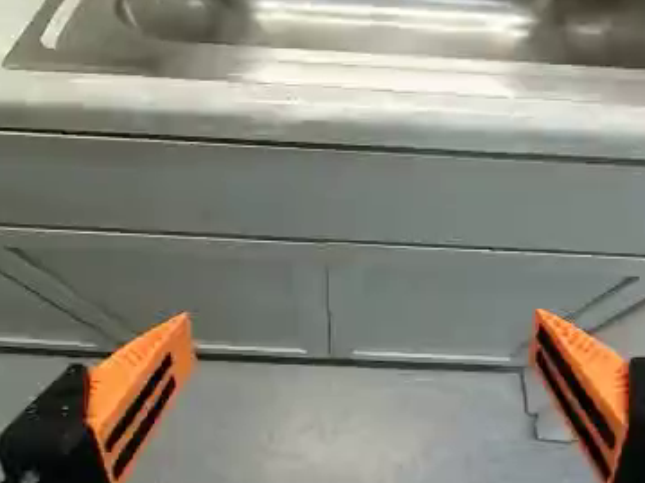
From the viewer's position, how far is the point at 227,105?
0.323m

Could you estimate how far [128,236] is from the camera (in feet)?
1.678

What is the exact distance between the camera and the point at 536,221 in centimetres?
42.2

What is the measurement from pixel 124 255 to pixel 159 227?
0.118m

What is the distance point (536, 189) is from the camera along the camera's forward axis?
0.371 meters

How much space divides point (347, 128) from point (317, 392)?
0.845 metres

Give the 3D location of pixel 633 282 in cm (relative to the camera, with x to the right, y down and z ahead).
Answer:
(41.1, 5.6, 53.7)

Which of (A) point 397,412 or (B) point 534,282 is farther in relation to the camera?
(A) point 397,412

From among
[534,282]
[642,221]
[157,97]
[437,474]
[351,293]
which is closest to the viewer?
[157,97]

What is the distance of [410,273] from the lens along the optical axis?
0.572 m

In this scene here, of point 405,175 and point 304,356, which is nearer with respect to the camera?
point 405,175

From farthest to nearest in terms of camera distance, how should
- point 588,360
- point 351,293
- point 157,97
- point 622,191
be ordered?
point 351,293
point 622,191
point 157,97
point 588,360

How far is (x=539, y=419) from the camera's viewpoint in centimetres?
96.0

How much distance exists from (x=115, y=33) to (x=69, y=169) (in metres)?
0.128

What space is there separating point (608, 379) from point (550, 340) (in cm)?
2.8

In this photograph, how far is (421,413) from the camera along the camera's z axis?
1013 mm

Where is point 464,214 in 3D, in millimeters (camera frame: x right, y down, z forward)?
(143, -26, 420)

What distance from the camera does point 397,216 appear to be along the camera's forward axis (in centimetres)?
43.4

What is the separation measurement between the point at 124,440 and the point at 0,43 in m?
0.365

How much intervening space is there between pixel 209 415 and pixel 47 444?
990 millimetres

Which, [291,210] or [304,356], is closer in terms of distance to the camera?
[291,210]

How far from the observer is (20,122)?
0.349 meters

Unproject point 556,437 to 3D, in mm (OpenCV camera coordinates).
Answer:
(528, 444, 944)
